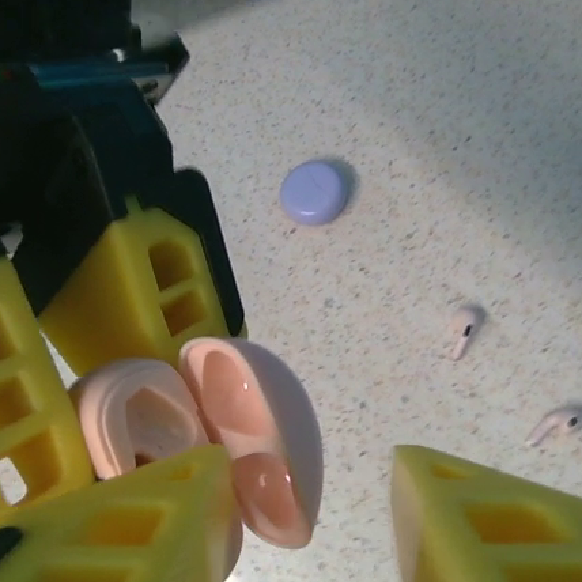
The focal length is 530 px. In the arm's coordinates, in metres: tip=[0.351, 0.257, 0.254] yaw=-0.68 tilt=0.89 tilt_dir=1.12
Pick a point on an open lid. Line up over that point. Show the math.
Open lid: pixel (261, 438)
Spot straight below the gripper: (322, 472)
Error right in the picture ≈ -0.011 m
Error up in the picture ≈ 0.007 m
Picture right, in the arm's axes = (cos(yaw), sin(yaw)) = (cos(-0.68), sin(-0.68)) = (0.778, -0.629)
Picture up, in the arm's axes = (-sin(yaw), cos(yaw)) = (0.629, 0.778)
Move = error right * picture right + error up * picture up = -0.011 * (0.778, -0.629) + 0.007 * (0.629, 0.778) = (-0.004, 0.012) m
New position = tip + move = (0.351, 0.257) + (-0.004, 0.012) = (0.347, 0.269) m
Length of the move = sqrt((-0.004)^2 + 0.012^2) = 0.013 m
Lined up to begin with (within 0.02 m)? 0.013 < 0.02, so yes
